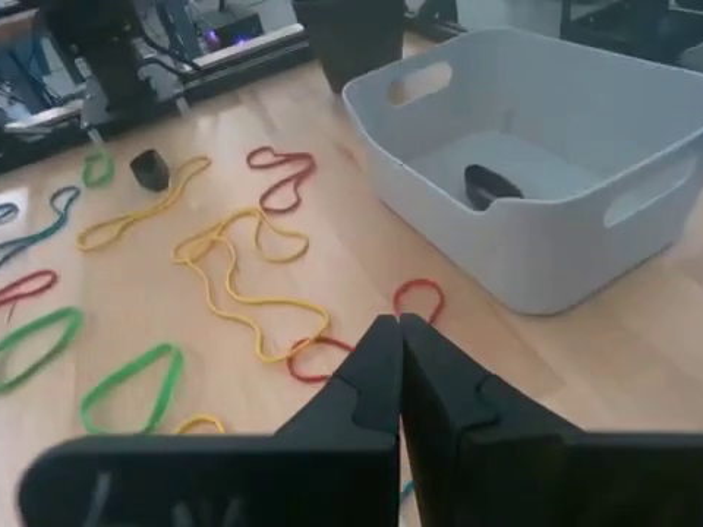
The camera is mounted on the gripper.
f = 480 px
So how far is the point at <617, 125> from the bin at <548, 147>, in metres? Answer: 0.064 meters
Can you tell how far the bin at <548, 147> is from the camera, in metres? Answer: 0.352 meters
What's the z-distance of the point at <113, 110> from the camera, in metres? Answer: 0.571 meters
Given the point at <526, 38> and the point at <189, 369>, return the one farther from the camera. Answer: The point at <526, 38>
